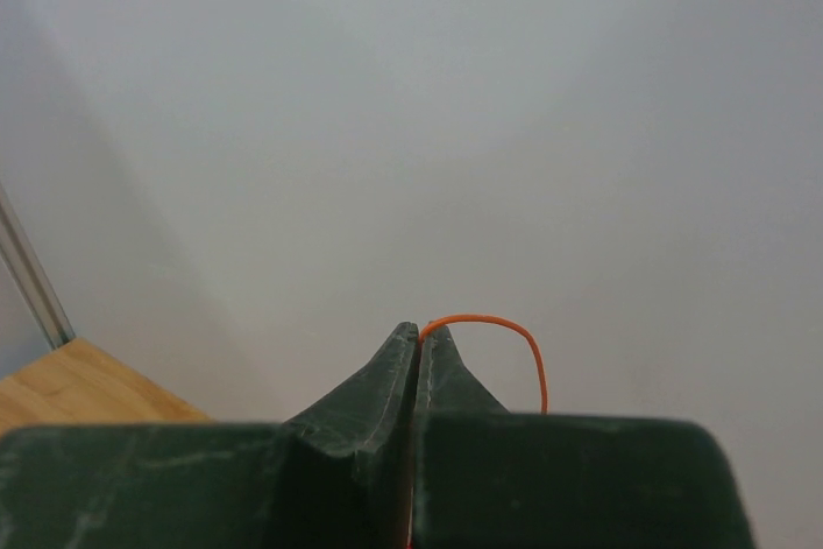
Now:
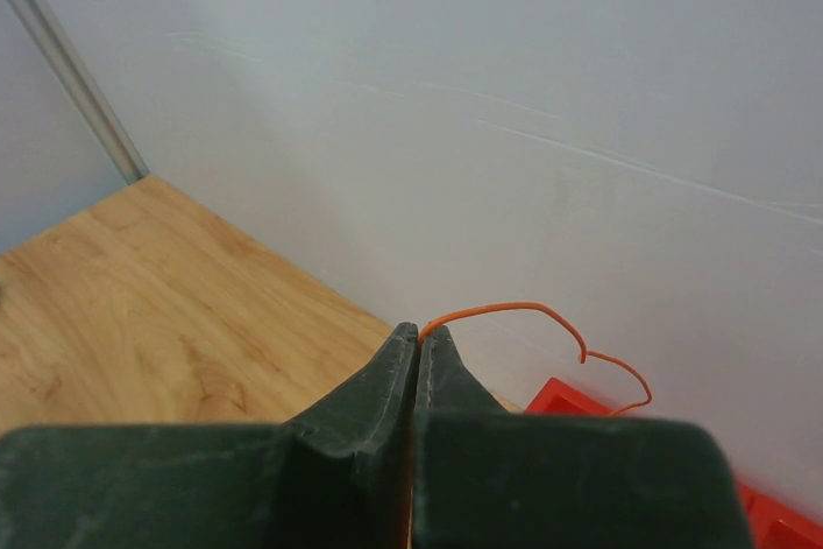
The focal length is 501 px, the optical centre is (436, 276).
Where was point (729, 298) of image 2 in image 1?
hidden
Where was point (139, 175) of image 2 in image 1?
[65, 339]
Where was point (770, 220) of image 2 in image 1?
hidden
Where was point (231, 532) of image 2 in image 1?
on the gripper
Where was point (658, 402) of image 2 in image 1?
hidden
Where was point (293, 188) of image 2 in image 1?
[238, 374]
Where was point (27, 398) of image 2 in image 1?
out of view
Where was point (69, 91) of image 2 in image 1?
[12, 271]
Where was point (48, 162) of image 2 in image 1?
out of view
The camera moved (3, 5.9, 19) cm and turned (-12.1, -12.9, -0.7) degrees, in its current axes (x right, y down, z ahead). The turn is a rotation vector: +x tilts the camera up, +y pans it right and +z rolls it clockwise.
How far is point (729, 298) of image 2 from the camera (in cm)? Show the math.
Match in image 1: hidden, so can't triangulate
Depth by eye ≈ 20.7 cm
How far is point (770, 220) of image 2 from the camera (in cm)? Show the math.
Match in image 1: hidden, so can't triangulate
Depth by eye ≈ 17.7 cm
